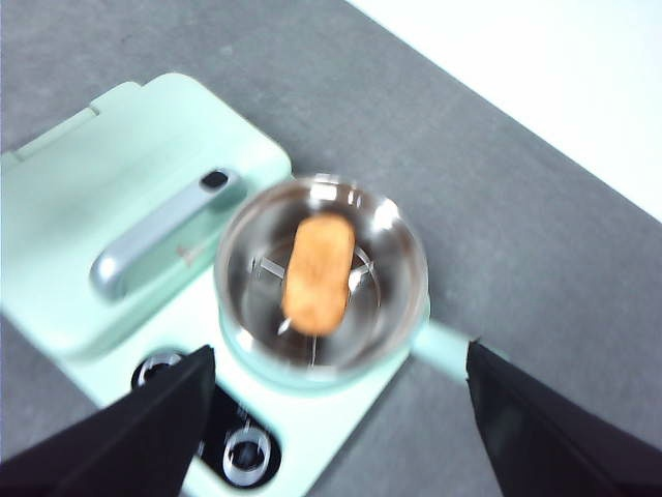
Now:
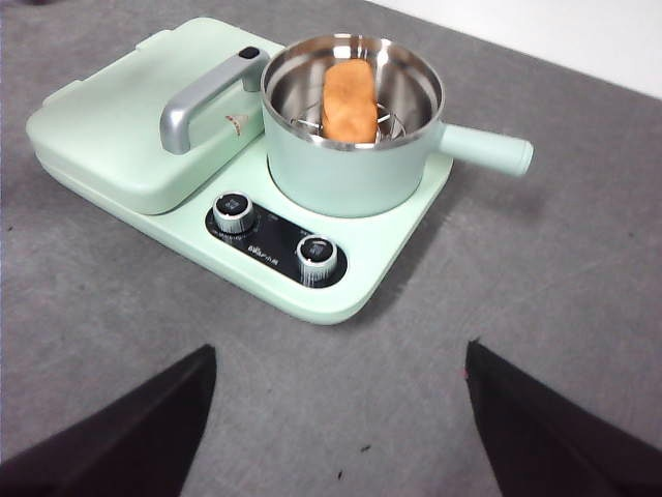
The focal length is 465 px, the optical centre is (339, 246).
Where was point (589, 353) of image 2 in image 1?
out of view
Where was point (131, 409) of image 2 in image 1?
on the gripper
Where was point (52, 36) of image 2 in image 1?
[5, 26]
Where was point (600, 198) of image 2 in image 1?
[577, 363]
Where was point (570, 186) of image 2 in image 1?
[550, 343]
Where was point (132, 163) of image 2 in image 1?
[53, 308]
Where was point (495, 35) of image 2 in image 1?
[521, 113]
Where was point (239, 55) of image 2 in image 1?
[201, 182]
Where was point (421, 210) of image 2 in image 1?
[378, 391]
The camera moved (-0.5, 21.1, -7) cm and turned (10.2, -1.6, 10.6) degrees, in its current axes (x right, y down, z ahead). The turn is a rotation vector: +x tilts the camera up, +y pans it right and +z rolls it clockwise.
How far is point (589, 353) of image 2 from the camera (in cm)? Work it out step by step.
Match in image 1: out of view, so can't triangulate
Depth by eye ≈ 41.2 cm
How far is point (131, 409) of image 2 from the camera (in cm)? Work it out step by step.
Match in image 1: it moves with the camera, so can't triangulate
Depth by eye ≈ 8.8 cm
